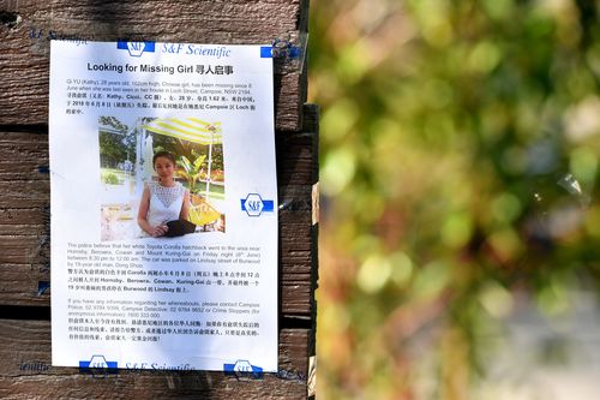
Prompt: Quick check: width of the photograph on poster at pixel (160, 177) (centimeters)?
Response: 11.4cm

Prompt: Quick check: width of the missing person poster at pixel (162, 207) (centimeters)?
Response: 20.4cm

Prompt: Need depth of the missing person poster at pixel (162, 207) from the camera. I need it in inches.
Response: 56.2in

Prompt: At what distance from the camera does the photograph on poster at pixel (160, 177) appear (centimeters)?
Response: 142.8cm

